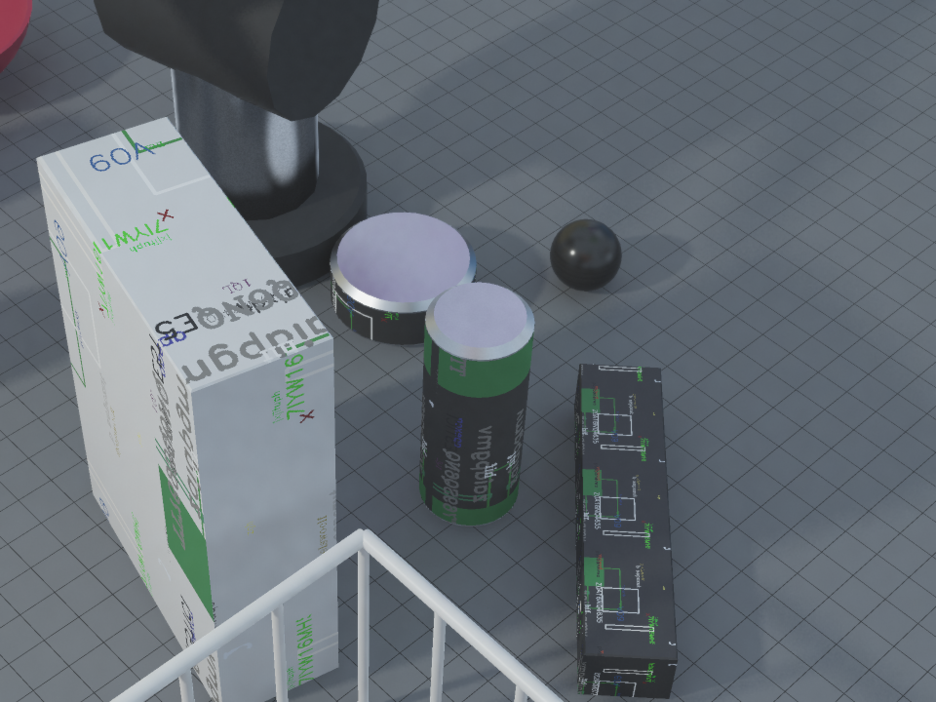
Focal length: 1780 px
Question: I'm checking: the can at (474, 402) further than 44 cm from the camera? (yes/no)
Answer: yes

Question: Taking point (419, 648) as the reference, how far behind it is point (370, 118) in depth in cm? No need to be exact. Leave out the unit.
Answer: 29

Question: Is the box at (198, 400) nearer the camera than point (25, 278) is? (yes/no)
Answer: yes

